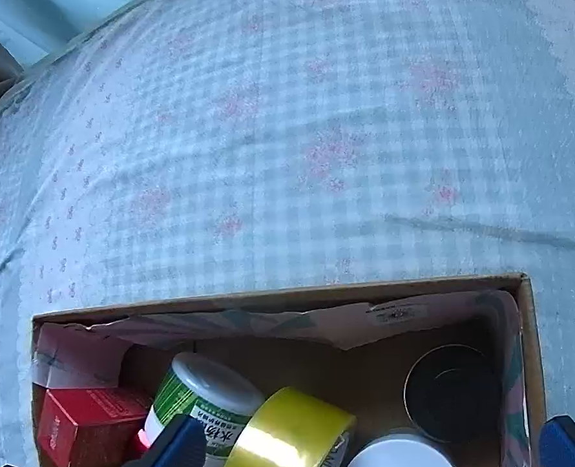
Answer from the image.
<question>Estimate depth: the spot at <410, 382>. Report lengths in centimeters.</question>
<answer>Its depth is about 18.7 centimeters.</answer>
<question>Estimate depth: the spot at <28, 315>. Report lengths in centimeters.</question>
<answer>Its depth is about 38.8 centimeters.</answer>
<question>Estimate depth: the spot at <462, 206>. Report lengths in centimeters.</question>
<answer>Its depth is about 24.2 centimeters.</answer>
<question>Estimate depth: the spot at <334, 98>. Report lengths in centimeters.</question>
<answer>Its depth is about 30.7 centimeters.</answer>
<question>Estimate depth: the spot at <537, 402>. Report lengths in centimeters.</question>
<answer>Its depth is about 11.7 centimeters.</answer>
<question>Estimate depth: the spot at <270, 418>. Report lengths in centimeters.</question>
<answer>Its depth is about 17.6 centimeters.</answer>
